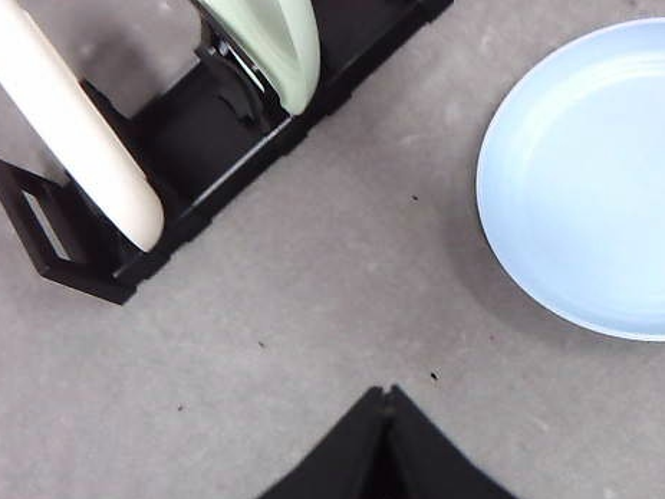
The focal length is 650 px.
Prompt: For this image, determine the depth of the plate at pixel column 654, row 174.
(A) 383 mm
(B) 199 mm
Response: A

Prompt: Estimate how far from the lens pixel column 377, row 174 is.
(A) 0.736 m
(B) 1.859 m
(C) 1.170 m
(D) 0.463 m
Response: D

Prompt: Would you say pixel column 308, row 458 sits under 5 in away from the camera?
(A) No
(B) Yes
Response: B

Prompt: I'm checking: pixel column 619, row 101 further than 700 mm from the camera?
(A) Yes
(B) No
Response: B

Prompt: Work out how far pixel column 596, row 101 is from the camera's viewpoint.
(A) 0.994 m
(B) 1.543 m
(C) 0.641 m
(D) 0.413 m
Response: D

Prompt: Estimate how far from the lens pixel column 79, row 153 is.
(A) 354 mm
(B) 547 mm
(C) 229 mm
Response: A

